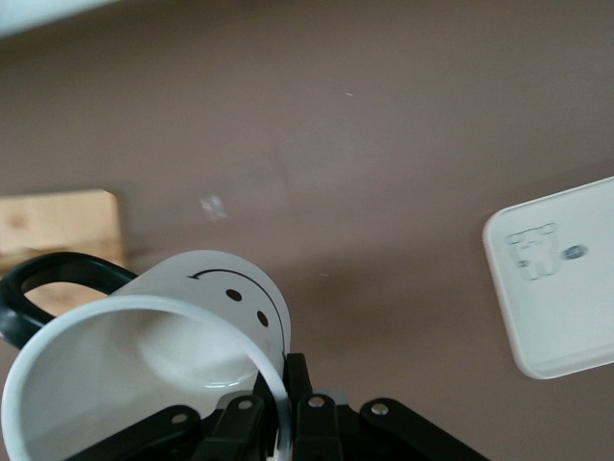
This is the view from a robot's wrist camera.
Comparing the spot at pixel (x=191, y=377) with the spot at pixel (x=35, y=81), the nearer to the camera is the spot at pixel (x=191, y=377).
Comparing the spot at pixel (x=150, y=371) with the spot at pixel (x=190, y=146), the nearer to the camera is the spot at pixel (x=150, y=371).
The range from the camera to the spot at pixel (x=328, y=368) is 472 millimetres.
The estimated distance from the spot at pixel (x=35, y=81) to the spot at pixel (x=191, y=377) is 473 millimetres.
